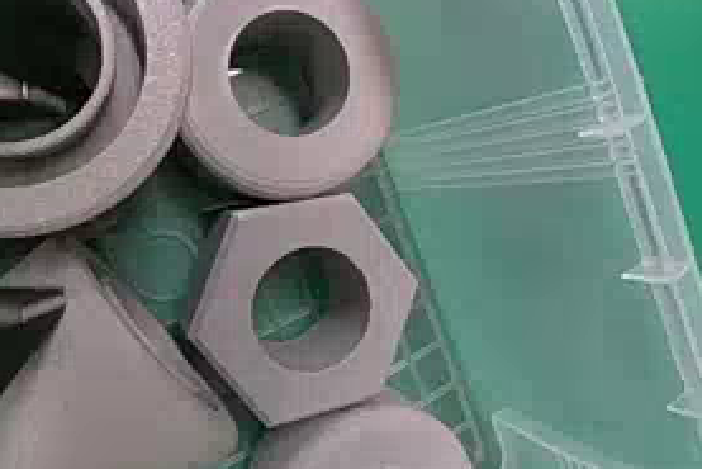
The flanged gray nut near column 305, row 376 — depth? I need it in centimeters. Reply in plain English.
In this image, the depth of the flanged gray nut near column 305, row 376 is roughly 21.8 centimeters.
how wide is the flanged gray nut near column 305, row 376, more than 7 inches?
no
